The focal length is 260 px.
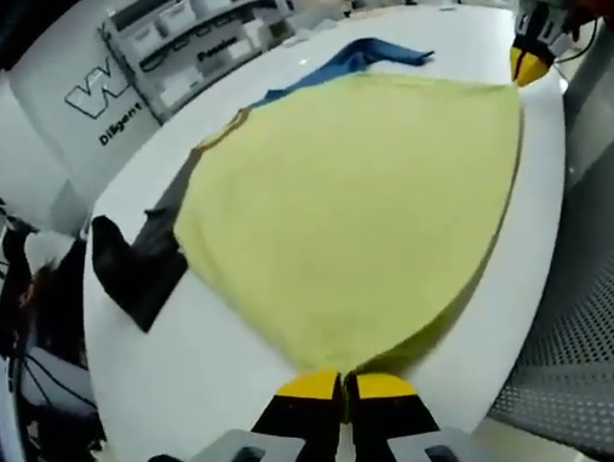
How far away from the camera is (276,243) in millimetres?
187

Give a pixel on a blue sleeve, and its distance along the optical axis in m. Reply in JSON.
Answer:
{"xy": [355, 58], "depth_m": 0.389}

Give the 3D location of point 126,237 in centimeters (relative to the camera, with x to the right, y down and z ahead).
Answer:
(-30.7, 0.2, 35.7)

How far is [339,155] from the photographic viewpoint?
0.23 meters

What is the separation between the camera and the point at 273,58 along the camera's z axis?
80.0 centimetres

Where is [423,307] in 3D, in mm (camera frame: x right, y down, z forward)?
(60, 39, 119)

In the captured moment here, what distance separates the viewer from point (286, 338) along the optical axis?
0.14m

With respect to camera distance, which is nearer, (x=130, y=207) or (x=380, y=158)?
(x=380, y=158)

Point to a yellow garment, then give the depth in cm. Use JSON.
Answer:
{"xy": [355, 206], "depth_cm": 17.9}

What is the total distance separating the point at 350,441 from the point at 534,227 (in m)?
0.17

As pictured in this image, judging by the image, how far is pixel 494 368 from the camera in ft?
0.28

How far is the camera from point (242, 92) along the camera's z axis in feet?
1.87

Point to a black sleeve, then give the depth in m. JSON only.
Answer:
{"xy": [132, 267], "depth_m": 0.222}

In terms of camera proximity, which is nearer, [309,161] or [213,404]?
[213,404]

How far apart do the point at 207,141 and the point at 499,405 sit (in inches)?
18.83

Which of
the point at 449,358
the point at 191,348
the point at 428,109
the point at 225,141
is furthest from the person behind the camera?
the point at 225,141

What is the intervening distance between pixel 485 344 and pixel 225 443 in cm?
12.1

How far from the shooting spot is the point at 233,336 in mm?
162

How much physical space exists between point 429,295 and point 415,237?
0.04 m

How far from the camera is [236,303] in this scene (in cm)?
17.3

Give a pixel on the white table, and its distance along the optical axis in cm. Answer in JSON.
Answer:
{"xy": [216, 376], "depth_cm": 14.8}
